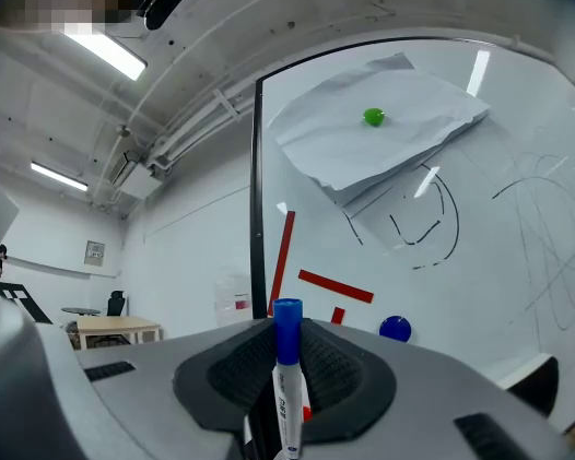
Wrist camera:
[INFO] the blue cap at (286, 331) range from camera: 10.2 cm
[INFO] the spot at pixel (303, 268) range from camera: 18.1 cm
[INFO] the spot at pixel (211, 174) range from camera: 195.4 cm
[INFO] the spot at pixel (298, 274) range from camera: 18.0 cm
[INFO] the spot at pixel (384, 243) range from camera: 15.3 cm
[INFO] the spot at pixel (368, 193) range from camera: 17.2 cm
